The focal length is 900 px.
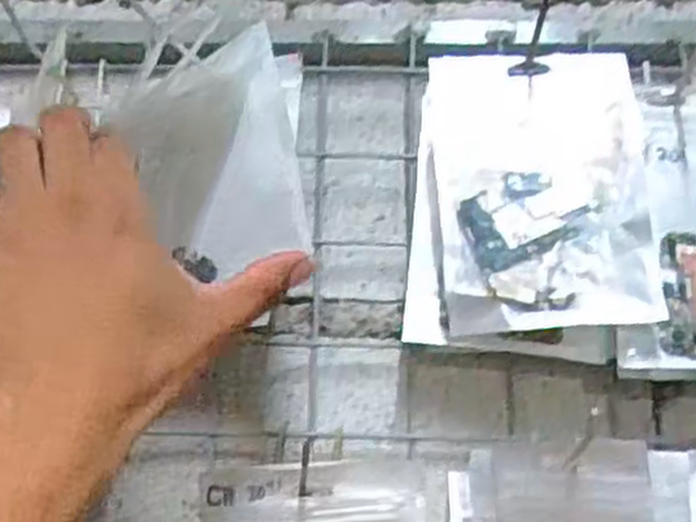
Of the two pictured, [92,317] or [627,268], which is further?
[627,268]

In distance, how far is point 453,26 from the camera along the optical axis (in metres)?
0.55

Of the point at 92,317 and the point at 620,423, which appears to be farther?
the point at 620,423

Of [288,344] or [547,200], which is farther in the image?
[288,344]

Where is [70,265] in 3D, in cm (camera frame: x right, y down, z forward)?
(-10.4, 0.2, 33.9)

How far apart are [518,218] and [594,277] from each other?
0.153 feet

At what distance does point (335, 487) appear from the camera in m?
0.45

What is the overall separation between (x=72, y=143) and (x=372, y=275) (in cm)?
19.7

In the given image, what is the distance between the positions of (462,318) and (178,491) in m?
0.18

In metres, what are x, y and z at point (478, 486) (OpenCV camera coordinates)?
(0.063, 0.108, 0.431)

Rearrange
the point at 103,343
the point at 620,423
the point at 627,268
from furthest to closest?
the point at 620,423 → the point at 627,268 → the point at 103,343

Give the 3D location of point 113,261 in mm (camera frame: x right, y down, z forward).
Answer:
(-90, 0, 347)

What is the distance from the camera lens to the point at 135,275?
350mm

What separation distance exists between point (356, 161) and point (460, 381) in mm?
147

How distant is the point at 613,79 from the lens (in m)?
0.47

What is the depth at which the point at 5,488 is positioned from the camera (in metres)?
0.28

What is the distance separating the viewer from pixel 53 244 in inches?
13.44

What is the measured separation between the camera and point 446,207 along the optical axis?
46.2cm

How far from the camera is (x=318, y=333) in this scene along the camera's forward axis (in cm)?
50.3

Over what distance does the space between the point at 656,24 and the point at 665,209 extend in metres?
0.14

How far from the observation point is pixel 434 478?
1.545 ft

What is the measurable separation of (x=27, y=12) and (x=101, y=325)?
334mm

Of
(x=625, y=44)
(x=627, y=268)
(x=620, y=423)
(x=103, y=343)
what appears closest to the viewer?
(x=103, y=343)
